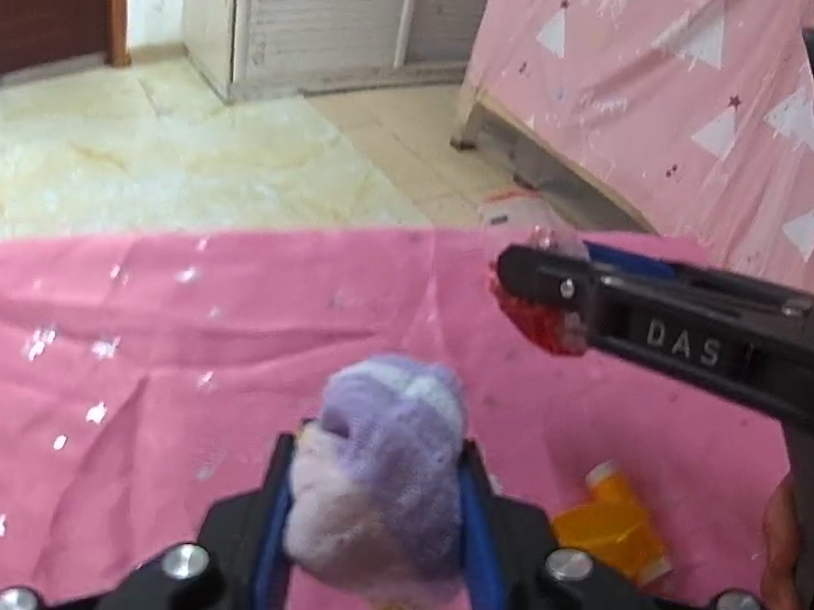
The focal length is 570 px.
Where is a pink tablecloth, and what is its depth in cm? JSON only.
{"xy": [15, 443], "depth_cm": 20.5}
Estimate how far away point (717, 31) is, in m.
1.158
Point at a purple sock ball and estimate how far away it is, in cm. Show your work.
Location: (381, 480)
Edge pixels: (291, 483), (459, 490)
Size in pixels = √((459 - 291)² + (490 - 483)²) = 168 px
Real size ≈ 3.0 cm
Depth = focal length × real size / size in pixels = 570 × 3.0 / 168 = 10.2 cm
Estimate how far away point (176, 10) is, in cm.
219.6
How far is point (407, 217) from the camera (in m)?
1.690
